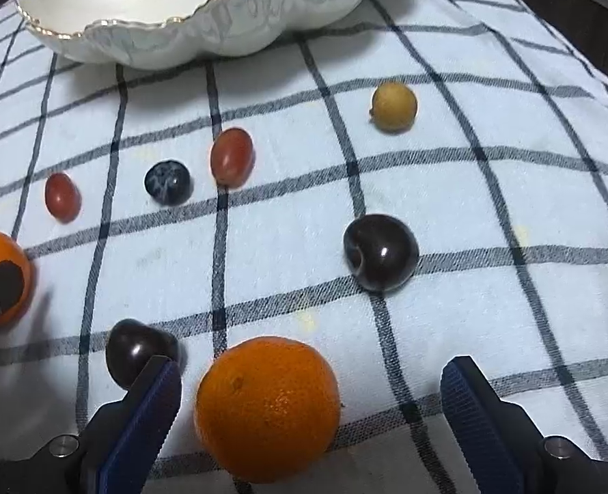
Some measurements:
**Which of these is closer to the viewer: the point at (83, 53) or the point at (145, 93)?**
The point at (83, 53)

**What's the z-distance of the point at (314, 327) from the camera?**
15.5 centimetres

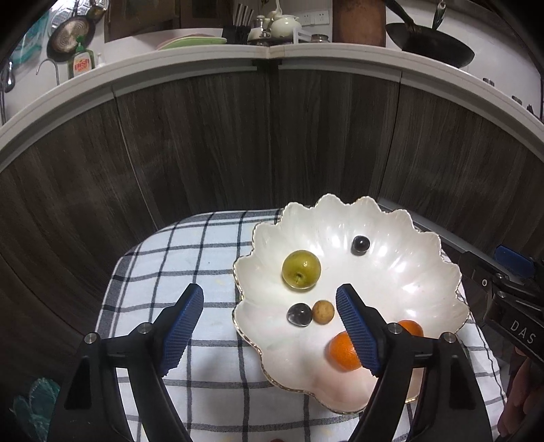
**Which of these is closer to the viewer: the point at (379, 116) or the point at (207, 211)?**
The point at (379, 116)

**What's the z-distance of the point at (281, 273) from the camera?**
26.7 centimetres

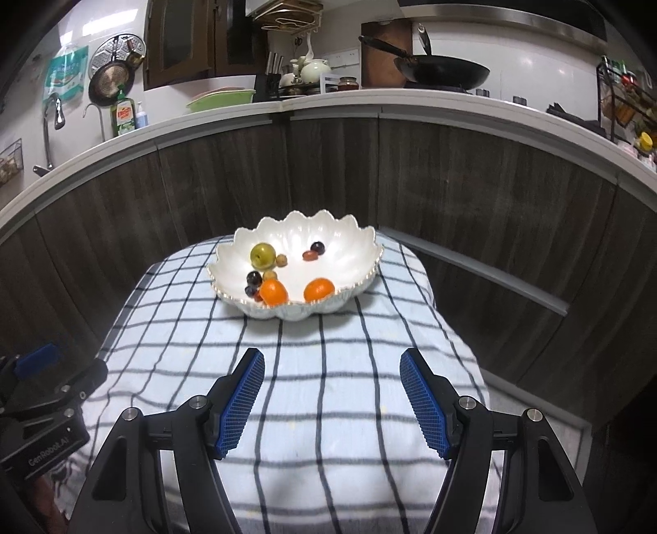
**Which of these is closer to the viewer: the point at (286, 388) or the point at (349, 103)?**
The point at (286, 388)

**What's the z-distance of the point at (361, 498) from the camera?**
16.3 centimetres

